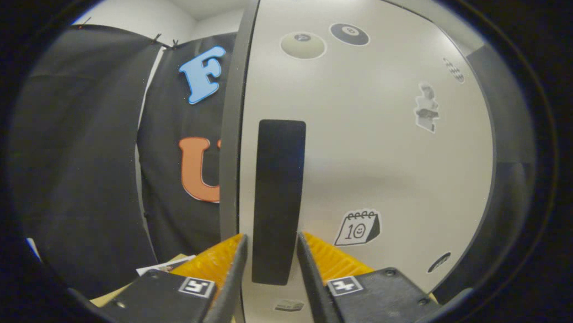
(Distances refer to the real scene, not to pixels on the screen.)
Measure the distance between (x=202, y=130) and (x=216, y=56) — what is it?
0.547 m

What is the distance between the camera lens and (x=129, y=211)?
0.675 m

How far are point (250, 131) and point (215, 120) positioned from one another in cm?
77.4

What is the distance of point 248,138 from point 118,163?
0.994 metres

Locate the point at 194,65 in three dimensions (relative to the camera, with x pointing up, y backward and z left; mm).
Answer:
(691, -830, 545)

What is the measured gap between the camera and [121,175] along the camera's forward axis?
2.128 ft

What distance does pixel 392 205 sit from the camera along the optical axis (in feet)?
0.459

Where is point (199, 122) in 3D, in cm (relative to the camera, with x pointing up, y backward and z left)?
(23.3, -81.9, 44.4)

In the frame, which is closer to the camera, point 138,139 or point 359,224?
point 359,224

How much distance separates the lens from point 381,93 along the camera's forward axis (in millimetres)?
143

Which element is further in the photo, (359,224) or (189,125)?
(189,125)

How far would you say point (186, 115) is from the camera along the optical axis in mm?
828

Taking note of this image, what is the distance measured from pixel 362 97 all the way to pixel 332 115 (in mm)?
39

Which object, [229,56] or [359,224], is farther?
[229,56]

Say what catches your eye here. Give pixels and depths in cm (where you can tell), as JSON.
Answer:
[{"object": "shoe cabinet door", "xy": [377, 151], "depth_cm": 14.2}, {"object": "dark upright handle", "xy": [278, 201]}]

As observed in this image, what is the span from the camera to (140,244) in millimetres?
694

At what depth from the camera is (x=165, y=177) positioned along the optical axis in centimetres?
81.0

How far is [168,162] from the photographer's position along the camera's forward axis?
81.6 cm
